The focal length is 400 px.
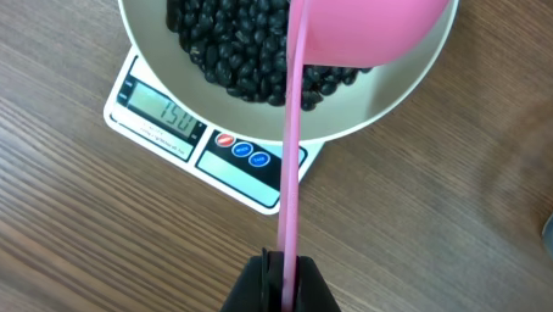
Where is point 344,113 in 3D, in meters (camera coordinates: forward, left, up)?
(0.224, -0.039, 0.024)

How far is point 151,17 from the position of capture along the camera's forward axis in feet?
0.69

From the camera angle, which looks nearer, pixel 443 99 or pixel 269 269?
pixel 269 269

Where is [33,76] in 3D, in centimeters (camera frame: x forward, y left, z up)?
(30.3, 18.8, 6.2)

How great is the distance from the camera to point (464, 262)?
1.073 ft

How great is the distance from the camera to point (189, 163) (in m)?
0.30

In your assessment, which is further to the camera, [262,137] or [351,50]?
[262,137]

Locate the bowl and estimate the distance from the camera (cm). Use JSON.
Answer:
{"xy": [140, 22], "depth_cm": 20.0}

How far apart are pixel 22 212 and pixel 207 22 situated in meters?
0.23

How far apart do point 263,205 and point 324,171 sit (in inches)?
2.15

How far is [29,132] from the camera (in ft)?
1.03

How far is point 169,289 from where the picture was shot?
1.123ft

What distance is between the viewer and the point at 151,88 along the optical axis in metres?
0.28

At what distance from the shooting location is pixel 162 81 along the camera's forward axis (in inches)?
7.82

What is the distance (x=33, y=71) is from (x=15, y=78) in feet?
0.05

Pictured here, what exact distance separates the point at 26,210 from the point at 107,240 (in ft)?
0.23

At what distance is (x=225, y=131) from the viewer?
20.2 cm

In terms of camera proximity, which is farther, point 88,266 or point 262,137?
point 88,266
